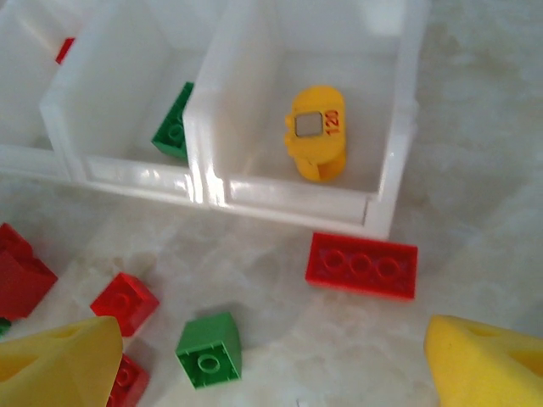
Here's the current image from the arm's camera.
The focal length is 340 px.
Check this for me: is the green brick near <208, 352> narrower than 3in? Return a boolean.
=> True
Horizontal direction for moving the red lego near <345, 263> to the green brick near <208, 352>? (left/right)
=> left
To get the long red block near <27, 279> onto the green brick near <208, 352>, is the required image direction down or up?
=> down
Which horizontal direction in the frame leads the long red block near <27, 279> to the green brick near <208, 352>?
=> right
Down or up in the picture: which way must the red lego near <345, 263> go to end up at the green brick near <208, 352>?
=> down
